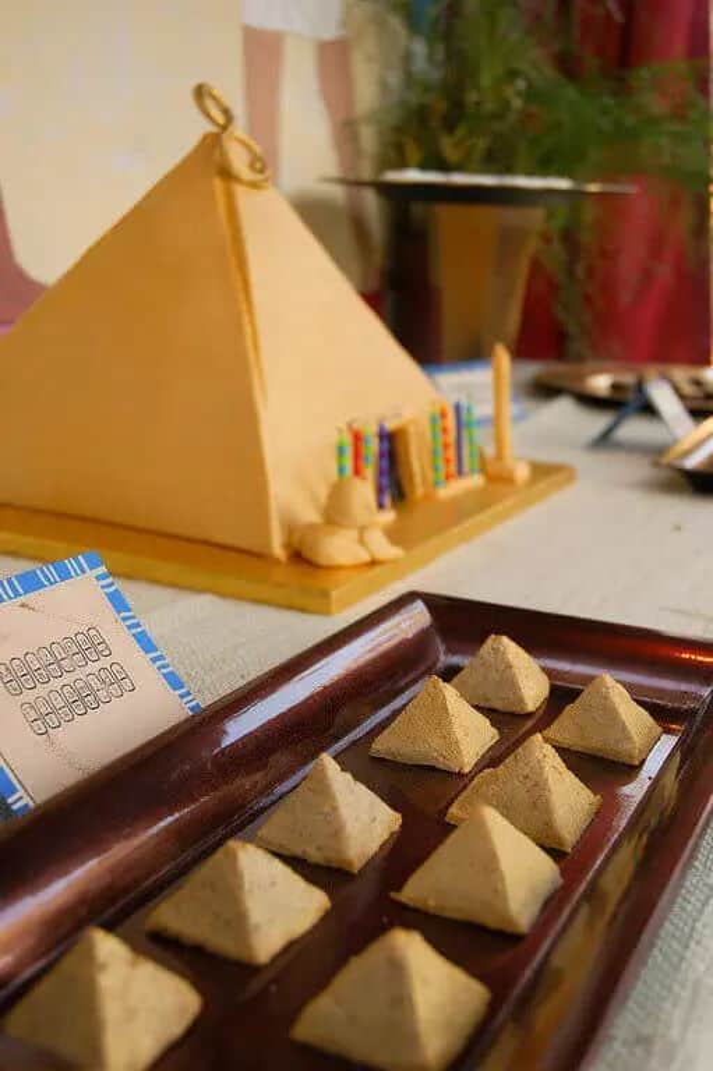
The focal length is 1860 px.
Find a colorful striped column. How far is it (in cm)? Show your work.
Pixel: (437, 449)
Endpoints: (434, 409), (438, 485)
Size in the image = √((438 - 434)² + (485 - 409)²) = 76 px
Physical size ≈ 4.6 cm
Depth = focal length × physical size / size in the image = 1860 × 4.6 / 76 = 112.6 cm
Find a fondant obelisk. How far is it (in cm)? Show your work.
Pixel: (504, 423)
Endpoints: (498, 342), (507, 481)
Size in the image = √((507 - 498)² + (481 - 342)²) = 139 px
Physical size ≈ 8.8 cm
Depth = focal length × physical size / size in the image = 1860 × 8.8 / 139 = 117.8 cm
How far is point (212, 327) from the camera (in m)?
0.986
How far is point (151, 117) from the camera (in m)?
1.238
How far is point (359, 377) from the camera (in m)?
1.083
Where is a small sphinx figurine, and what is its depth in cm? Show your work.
Pixel: (346, 529)
Endpoints: (307, 559), (376, 505)
Size in the image = √((376 - 307)² + (559 - 505)²) = 88 px
Physical size ≈ 4.6 cm
Depth = focal length × physical size / size in the image = 1860 × 4.6 / 88 = 97.2 cm
